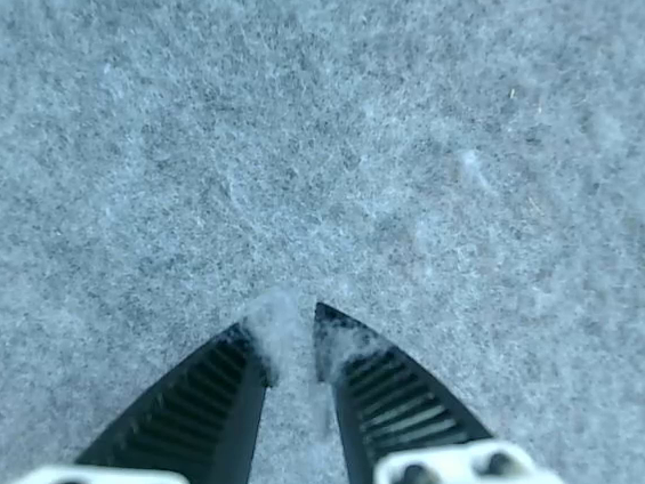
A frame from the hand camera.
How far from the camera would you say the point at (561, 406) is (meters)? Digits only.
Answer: 0.153
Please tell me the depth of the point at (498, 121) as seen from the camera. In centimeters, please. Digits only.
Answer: 14.0
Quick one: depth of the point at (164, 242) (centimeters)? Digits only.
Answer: 14.3
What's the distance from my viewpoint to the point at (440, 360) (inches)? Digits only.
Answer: 5.9
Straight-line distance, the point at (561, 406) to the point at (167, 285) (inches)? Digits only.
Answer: 4.7
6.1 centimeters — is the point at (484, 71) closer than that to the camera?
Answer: Nope
